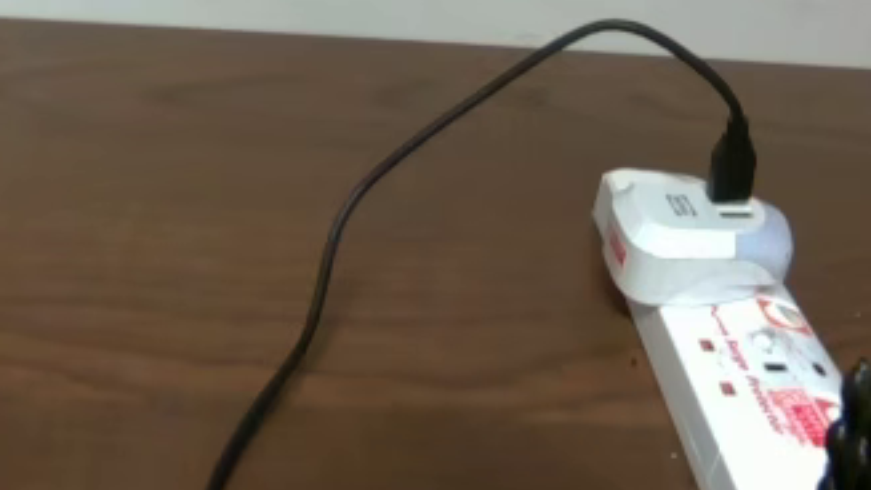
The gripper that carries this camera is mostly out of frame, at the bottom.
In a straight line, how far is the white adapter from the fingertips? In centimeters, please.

26.6

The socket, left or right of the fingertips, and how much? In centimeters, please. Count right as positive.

12.7

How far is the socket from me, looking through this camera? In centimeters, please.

29.9

